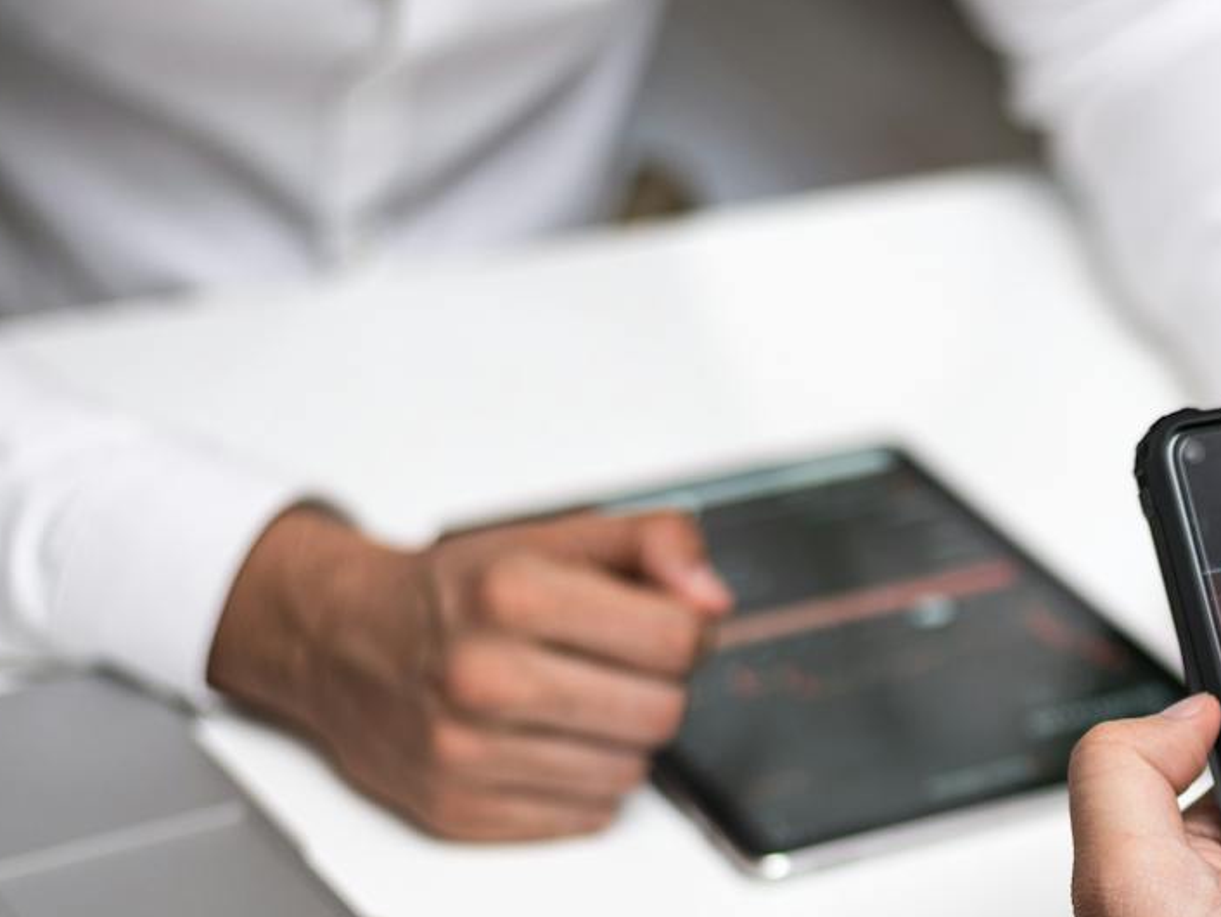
spatial distance the point at (581, 852) to the tablet at pixel (875, 660) = 0.11 m
distance camera to the tablet = 1.28 m
lens-to-point at (289, 139) distance = 1.63 m
measured depth of the point at (834, 350) = 1.48 m
camera-to-point at (581, 852) distance = 1.21 m
3D dist the point at (289, 139) to the point at (728, 820) = 0.52 m
depth reading for the point at (728, 820) = 1.21 m
